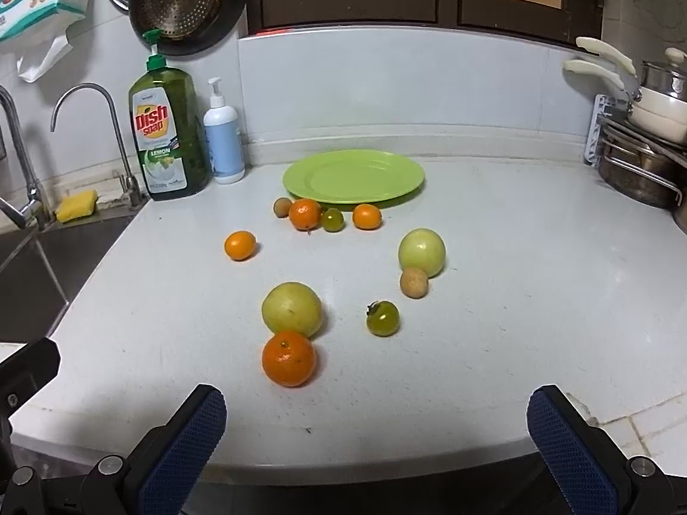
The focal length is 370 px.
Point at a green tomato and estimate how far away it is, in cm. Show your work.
Location: (382, 318)
Edge pixels: (383, 300), (383, 337)
Apparent size = 337 - 300 = 37 px
Real size ~ 3.1 cm
Depth = focal length * real size / apparent size = 370 * 3.1 / 37 = 31.0 cm
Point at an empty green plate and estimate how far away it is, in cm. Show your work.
Location: (354, 176)
Edge pixels: (283, 185), (423, 170)
Apparent size = sqrt((423 - 283)**2 + (185 - 170)**2) = 141 px
Real size ~ 22.5 cm
Depth = focal length * real size / apparent size = 370 * 22.5 / 141 = 59.0 cm
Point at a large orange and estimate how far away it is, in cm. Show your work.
Location: (288, 358)
Edge pixels: (269, 339), (309, 380)
Apparent size = sqrt((309 - 269)**2 + (380 - 339)**2) = 57 px
Real size ~ 4.3 cm
Depth = focal length * real size / apparent size = 370 * 4.3 / 57 = 27.9 cm
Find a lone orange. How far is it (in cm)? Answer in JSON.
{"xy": [241, 245], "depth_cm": 40.1}
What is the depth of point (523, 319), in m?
0.336
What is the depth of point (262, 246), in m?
0.437
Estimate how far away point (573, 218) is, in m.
0.505
